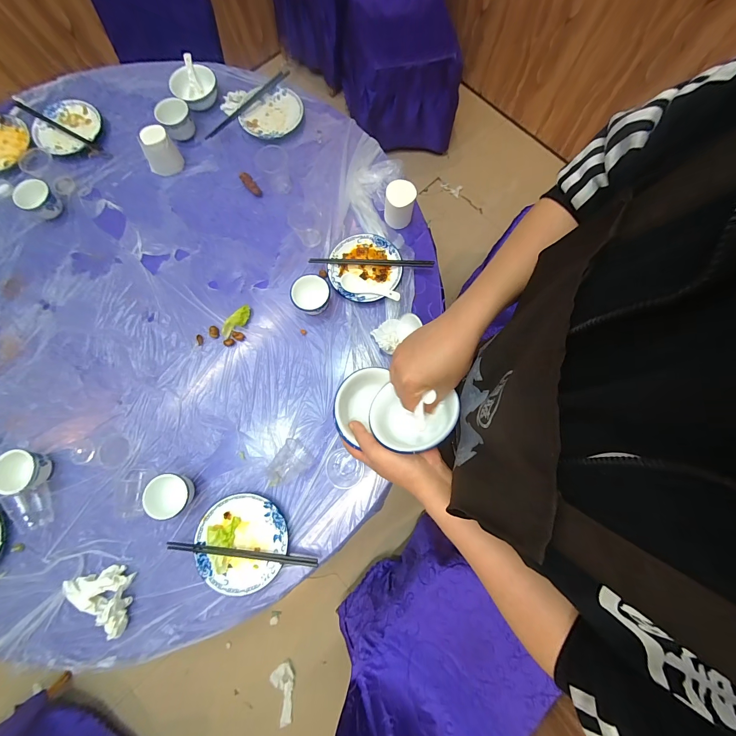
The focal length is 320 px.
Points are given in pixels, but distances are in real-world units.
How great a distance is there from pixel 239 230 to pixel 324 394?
16.63 inches

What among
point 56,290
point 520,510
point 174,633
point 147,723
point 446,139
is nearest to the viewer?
point 520,510

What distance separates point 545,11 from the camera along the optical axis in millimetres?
1120

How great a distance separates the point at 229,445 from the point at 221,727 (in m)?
1.283

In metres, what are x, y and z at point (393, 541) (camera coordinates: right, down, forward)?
(0.105, 0.699, 1.274)

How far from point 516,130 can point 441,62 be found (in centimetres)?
57.1

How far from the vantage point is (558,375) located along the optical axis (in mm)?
207

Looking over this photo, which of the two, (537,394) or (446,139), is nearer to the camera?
(537,394)

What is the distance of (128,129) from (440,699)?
1.615m

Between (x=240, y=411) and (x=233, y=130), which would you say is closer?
(x=240, y=411)

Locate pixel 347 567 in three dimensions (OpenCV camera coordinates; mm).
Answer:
(-81, 792, 1255)

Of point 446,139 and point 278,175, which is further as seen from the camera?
point 446,139

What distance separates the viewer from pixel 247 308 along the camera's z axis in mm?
658

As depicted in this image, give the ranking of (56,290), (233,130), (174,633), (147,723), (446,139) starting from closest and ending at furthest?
(174,633) < (56,290) < (233,130) < (147,723) < (446,139)

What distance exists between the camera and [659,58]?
102.4 centimetres

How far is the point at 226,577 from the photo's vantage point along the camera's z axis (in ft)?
1.776

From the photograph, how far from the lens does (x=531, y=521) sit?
0.199m

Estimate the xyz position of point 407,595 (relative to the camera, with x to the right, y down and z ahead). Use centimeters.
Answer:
(10.9, 62.6, 87.0)

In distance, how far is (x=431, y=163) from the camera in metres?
1.523

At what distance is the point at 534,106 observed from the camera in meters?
1.413

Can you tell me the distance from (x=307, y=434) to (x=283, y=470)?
0.256ft

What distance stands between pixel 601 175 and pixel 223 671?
1.733 metres

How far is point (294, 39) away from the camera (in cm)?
143.5
